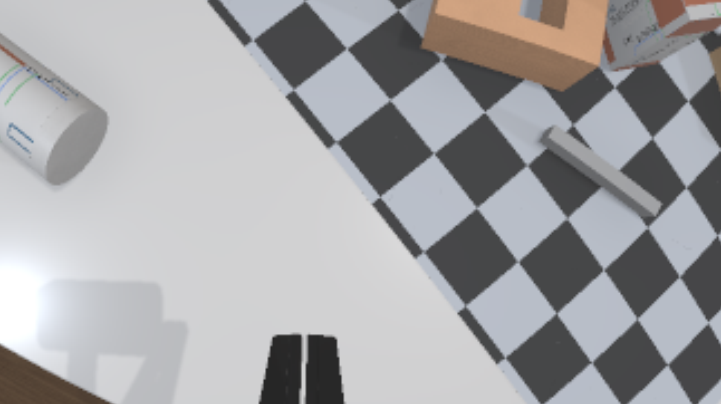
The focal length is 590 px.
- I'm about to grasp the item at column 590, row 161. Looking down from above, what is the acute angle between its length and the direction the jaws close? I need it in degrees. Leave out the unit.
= 33
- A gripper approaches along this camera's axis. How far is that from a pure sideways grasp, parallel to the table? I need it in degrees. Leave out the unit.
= 86
